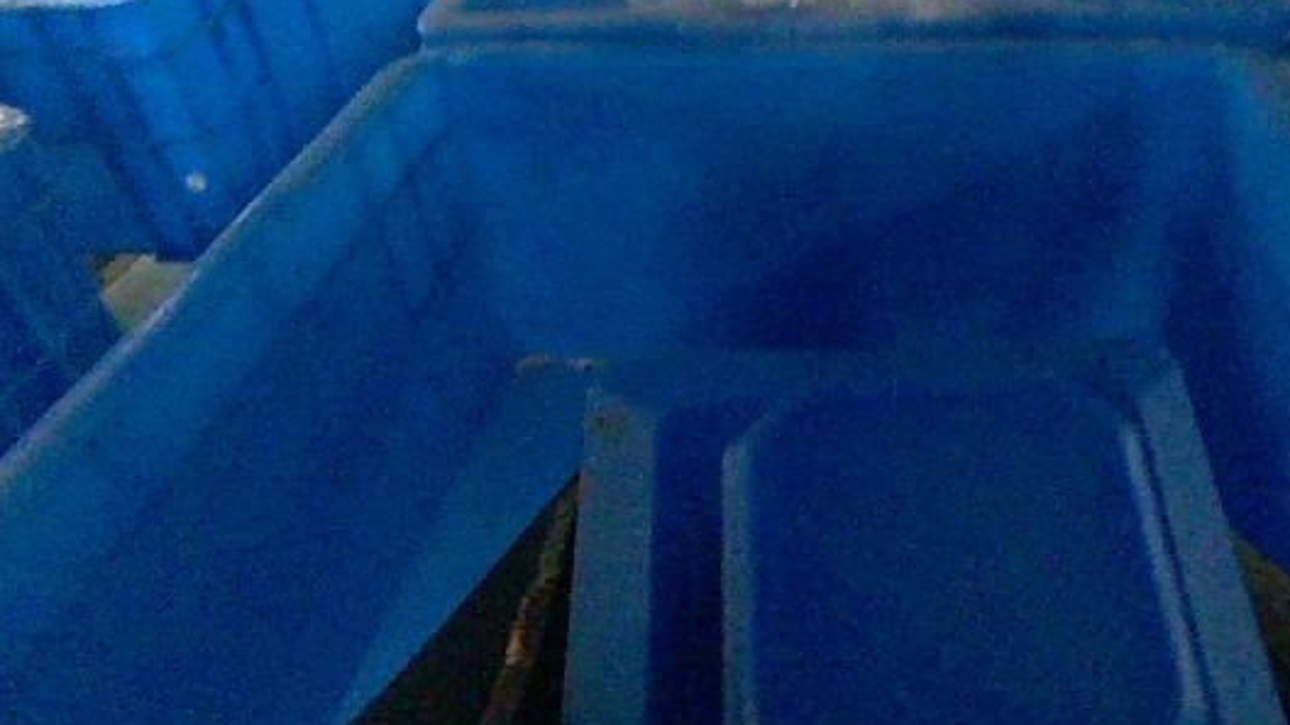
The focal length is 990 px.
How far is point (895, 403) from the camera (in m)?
0.07
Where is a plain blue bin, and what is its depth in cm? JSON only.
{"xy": [914, 584], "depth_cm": 6.6}
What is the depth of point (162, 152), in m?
0.53
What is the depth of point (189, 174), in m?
0.54
